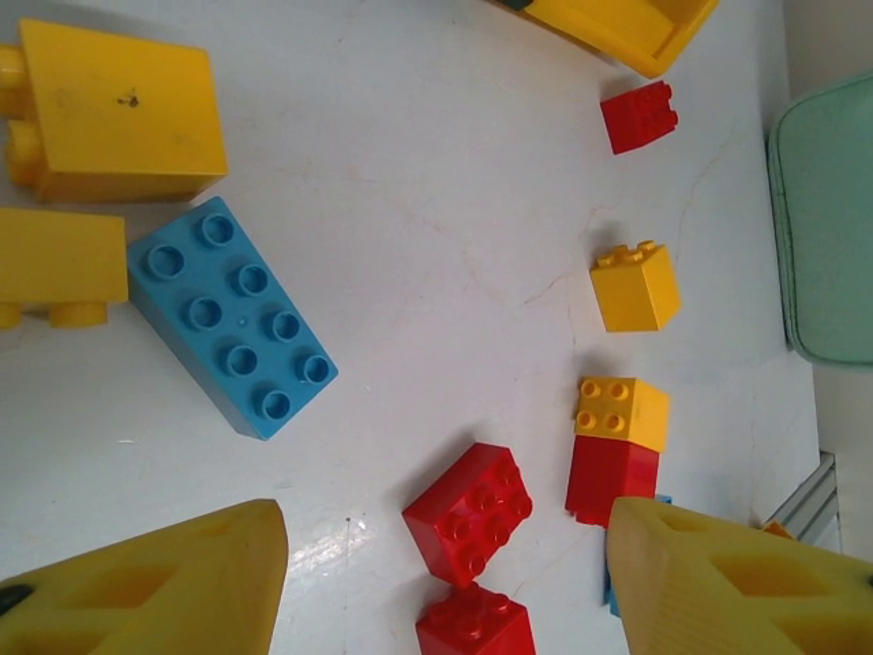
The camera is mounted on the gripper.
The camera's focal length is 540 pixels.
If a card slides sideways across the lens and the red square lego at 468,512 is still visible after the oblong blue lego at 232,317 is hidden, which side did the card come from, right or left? left
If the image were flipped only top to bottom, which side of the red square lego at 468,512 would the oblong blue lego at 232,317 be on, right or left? left
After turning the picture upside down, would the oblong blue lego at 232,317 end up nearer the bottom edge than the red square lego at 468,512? yes
